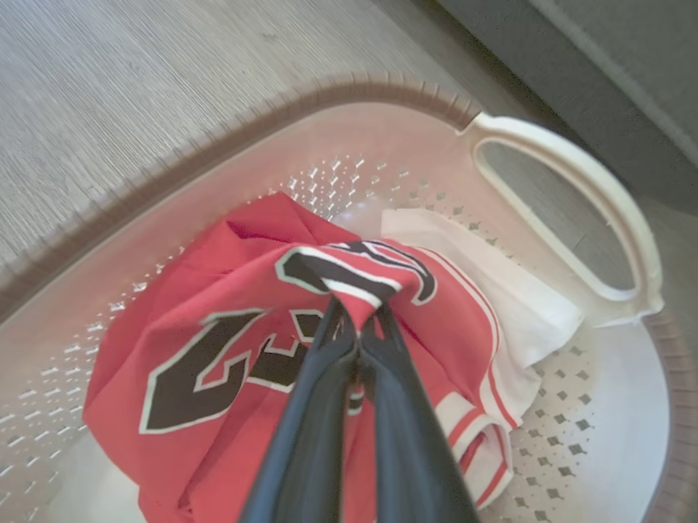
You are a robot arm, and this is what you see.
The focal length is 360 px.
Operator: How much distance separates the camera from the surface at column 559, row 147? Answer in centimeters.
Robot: 13.0cm.
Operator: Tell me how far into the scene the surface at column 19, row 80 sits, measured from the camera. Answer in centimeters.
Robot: 28.4cm.
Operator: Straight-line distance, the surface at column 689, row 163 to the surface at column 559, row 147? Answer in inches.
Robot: 7.1in.
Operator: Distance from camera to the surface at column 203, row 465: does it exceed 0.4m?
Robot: No.
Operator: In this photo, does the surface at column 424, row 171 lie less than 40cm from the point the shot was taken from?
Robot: Yes.
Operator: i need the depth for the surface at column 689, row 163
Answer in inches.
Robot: 8.8in.
